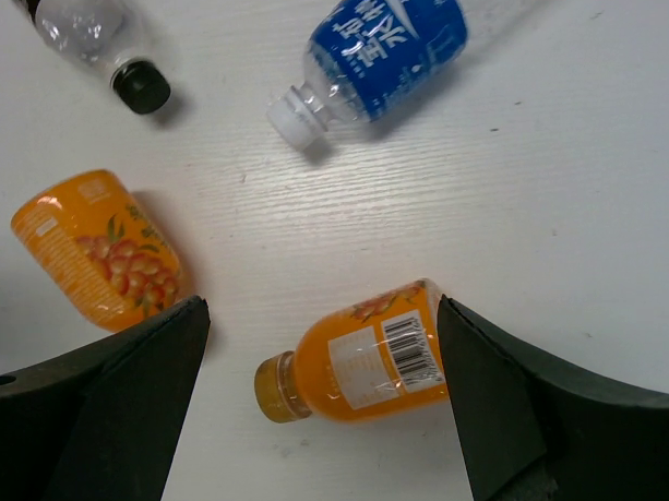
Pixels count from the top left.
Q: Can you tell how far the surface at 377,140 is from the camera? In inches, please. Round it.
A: 11
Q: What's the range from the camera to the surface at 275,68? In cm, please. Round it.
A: 29
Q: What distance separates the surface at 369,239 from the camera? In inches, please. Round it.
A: 11
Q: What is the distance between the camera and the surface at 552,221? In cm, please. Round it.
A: 26
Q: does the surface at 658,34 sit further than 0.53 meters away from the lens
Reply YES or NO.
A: NO.
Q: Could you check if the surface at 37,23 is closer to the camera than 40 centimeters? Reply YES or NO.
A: YES.
